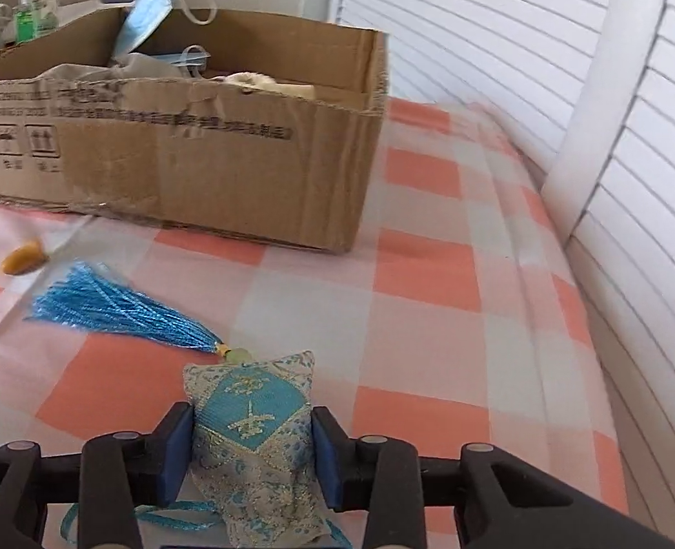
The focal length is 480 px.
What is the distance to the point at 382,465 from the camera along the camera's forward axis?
0.092 m

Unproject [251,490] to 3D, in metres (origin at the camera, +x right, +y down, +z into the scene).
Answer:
(-0.022, 0.060, 0.122)

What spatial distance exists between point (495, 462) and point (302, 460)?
5.8 centimetres

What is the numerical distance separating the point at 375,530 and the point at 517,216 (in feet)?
0.927

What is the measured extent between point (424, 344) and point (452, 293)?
4.1cm

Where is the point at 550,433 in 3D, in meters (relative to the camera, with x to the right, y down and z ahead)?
(0.091, 0.063, 0.179)

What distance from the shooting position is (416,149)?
0.357 meters

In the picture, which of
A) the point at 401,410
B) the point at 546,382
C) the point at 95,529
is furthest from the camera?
the point at 546,382

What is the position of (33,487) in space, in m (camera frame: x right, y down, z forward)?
(-0.055, 0.040, 0.070)

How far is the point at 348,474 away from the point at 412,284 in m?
0.144

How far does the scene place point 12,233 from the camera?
210mm

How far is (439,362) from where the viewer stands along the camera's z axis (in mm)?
198

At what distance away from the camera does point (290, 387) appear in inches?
5.63

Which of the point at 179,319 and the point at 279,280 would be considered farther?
the point at 279,280

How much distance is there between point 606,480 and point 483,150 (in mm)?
294

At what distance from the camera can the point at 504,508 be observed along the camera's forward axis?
0.073m

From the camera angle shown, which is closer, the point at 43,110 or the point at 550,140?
the point at 43,110

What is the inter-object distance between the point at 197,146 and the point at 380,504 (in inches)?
6.77

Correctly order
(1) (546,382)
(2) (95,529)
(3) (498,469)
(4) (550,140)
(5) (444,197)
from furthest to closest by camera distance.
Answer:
(4) (550,140) > (5) (444,197) > (1) (546,382) > (3) (498,469) > (2) (95,529)

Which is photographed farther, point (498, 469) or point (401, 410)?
point (401, 410)

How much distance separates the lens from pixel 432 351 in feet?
0.663

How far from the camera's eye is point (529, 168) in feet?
1.450

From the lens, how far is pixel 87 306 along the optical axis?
183 mm
